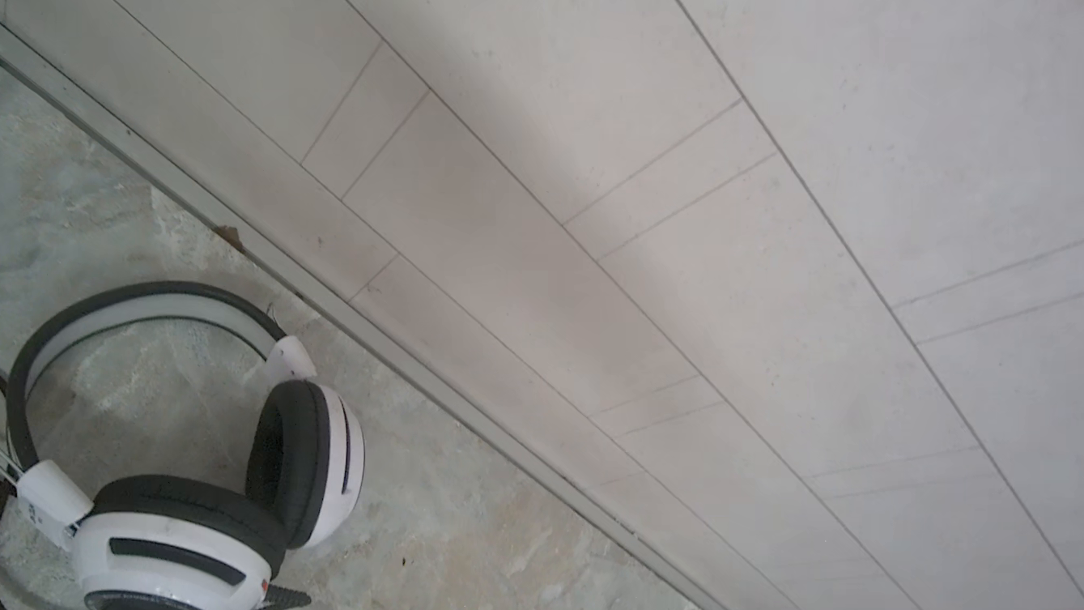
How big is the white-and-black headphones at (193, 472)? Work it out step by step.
True span ≈ 18.9 cm
Opposite edges: (70, 307), (271, 578)
Apparent span = √((271 − 70)² + (578 − 307)²) = 337 px
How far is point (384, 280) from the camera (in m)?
0.478
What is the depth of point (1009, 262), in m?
0.309
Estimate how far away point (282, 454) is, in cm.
31.7
